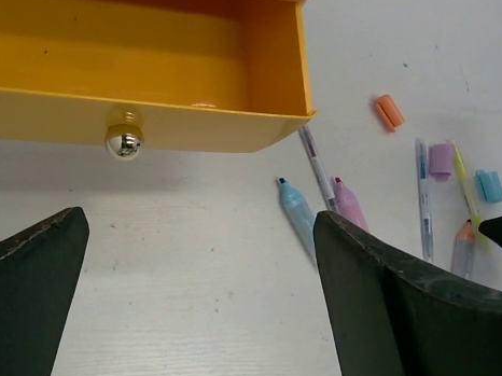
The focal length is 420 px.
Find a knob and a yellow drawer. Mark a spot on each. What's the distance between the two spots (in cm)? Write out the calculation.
Knob: at (125, 139), depth ≈ 24.3 cm
Yellow drawer: at (19, 47), depth ≈ 27.4 cm
Offset across the image ≈ 9.8 cm
Depth offset = 27.4 - 24.3 = 3.1 cm
Distance = sqrt(offset across the image^2 + depth offset^2) = sqrt(9.8^2 + 3.1^2) = 10.3 cm
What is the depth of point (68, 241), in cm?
13.5
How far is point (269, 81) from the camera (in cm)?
30.1
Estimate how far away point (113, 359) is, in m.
0.347
